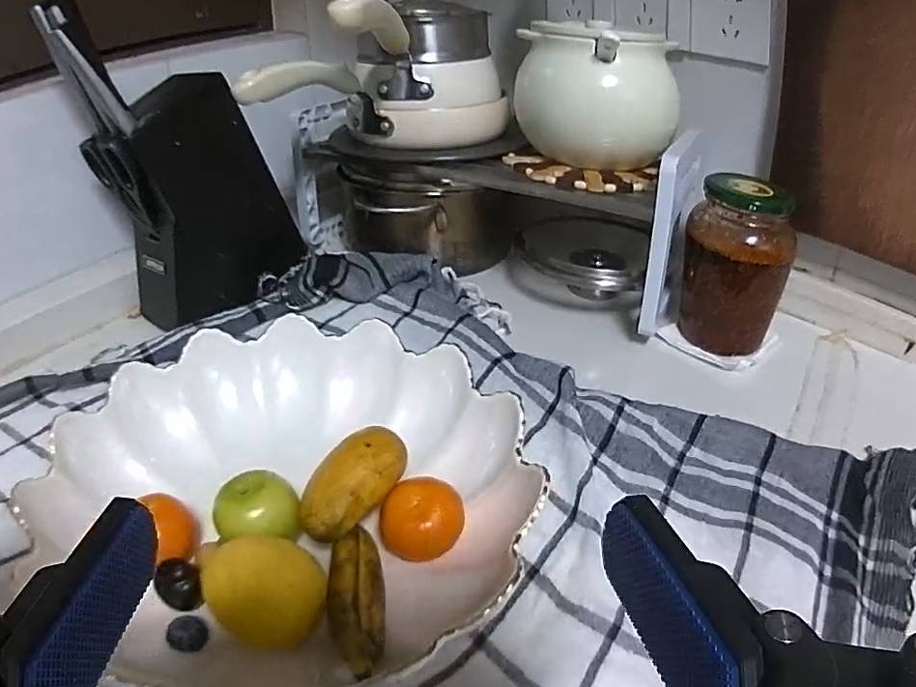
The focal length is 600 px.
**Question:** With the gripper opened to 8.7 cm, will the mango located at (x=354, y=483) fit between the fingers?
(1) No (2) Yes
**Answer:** 2

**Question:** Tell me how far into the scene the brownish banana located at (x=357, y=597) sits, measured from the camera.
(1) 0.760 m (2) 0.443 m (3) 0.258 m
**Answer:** 3

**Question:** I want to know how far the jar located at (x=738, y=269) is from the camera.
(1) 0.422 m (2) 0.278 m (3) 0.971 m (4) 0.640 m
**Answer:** 1

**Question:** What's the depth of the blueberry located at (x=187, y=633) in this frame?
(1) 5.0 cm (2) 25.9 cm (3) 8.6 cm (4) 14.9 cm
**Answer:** 2

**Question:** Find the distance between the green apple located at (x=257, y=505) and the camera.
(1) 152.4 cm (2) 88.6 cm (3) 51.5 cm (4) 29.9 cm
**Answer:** 4

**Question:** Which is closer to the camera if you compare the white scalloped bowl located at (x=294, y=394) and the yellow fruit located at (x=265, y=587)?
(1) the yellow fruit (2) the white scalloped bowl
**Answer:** 1

